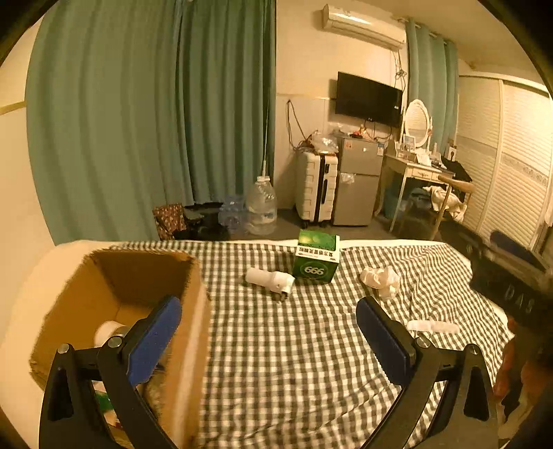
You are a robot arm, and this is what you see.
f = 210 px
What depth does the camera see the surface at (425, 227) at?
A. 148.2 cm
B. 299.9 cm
A. 148.2 cm
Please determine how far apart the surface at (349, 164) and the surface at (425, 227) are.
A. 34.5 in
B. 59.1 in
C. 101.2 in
A. 34.5 in
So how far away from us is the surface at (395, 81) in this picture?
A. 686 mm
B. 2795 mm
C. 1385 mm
C. 1385 mm
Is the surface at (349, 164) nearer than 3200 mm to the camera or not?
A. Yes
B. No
A. Yes
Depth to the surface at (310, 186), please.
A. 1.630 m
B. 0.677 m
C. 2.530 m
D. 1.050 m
A. 1.630 m
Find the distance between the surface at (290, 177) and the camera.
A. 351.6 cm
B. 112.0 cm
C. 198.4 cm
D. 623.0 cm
C. 198.4 cm
